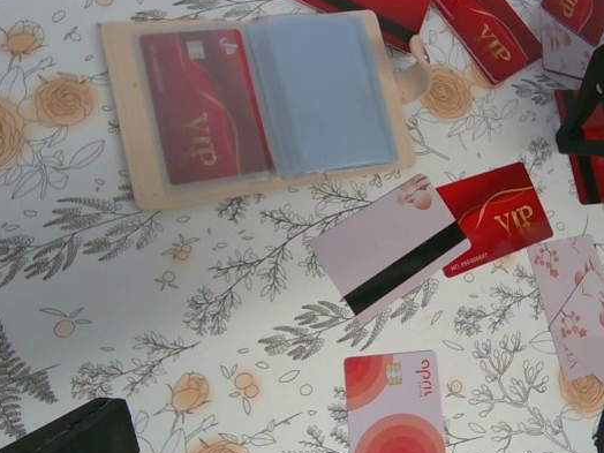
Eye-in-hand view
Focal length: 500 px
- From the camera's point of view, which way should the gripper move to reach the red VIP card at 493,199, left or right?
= right
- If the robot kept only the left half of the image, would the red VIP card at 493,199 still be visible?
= no
